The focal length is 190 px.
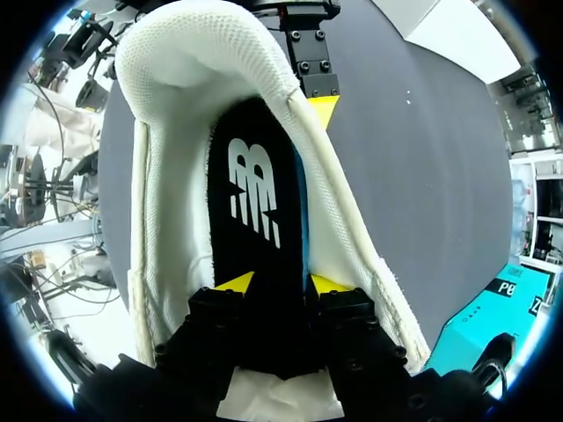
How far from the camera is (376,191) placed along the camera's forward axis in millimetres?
139

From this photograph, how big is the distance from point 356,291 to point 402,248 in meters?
0.096

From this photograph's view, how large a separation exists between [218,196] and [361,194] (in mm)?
107

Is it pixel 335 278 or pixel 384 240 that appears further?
pixel 384 240

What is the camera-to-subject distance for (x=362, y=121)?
13.6 centimetres

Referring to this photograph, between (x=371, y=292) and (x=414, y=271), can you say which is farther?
(x=414, y=271)

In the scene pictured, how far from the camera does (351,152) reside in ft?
0.450

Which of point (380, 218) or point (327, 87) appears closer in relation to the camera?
point (327, 87)

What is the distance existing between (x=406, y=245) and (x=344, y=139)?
0.365 ft

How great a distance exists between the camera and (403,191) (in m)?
0.139

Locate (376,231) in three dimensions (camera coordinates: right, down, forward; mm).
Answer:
(79, 21, 140)

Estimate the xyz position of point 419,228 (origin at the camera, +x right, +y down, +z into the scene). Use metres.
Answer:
(0.130, 0.020, 0.141)

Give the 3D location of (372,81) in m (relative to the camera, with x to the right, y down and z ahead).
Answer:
(0.088, -0.122, 0.135)

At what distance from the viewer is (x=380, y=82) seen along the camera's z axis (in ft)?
0.444

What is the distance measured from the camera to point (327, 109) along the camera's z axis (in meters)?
0.092

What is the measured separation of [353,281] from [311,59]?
120mm

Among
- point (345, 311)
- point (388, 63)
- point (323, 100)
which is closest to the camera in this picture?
point (345, 311)

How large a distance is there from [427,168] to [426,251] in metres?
0.083

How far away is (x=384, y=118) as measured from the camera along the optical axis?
0.137 metres

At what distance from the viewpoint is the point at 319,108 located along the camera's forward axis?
0.091 m

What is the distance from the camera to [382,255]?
141 mm

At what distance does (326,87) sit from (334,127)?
56 millimetres

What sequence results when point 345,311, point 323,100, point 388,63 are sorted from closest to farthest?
point 345,311 < point 323,100 < point 388,63
